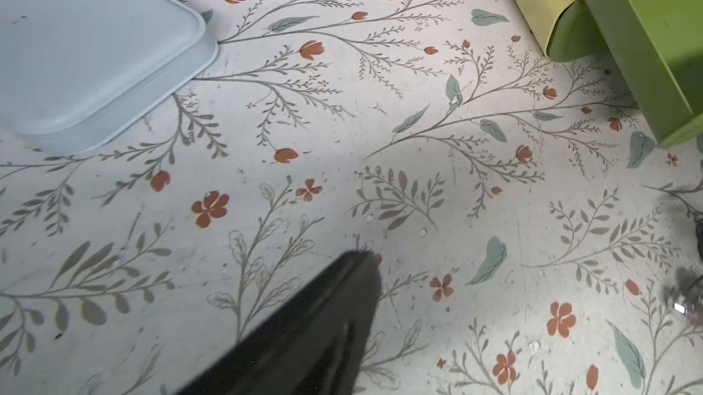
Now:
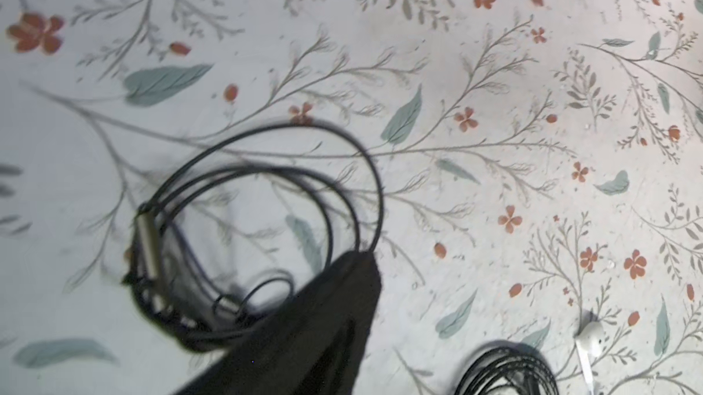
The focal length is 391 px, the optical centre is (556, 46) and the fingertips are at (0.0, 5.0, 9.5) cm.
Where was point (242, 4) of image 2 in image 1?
out of view
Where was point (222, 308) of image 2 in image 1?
out of view
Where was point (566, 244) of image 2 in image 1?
[469, 378]
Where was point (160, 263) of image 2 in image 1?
out of view
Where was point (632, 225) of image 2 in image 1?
[533, 283]
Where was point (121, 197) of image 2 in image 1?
out of view
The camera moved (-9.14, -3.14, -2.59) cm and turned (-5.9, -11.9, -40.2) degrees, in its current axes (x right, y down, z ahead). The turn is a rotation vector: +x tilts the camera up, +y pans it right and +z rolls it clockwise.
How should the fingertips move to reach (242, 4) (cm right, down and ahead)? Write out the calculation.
Same point in image 1: out of view, so can't triangulate
Depth by eye ≈ 20.8 cm
Right of the camera ≈ -16.8 cm
Down from the camera ≈ -2.1 cm
Offset = (right, down, depth) - fingertips = (-16.8, -2.1, 20.8) - (0.0, 5.0, 9.5) = (-16.8, -7.1, 11.3) cm
Between the fingers? no
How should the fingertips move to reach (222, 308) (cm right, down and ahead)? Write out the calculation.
Same point in image 1: out of view, so can't triangulate
Depth by eye ≈ 17.4 cm
Right of the camera ≈ -15.0 cm
Down from the camera ≈ 11.0 cm
Offset = (right, down, depth) - fingertips = (-15.0, 11.0, 17.4) - (0.0, 5.0, 9.5) = (-15.0, 6.0, 7.9) cm
Between the fingers? no
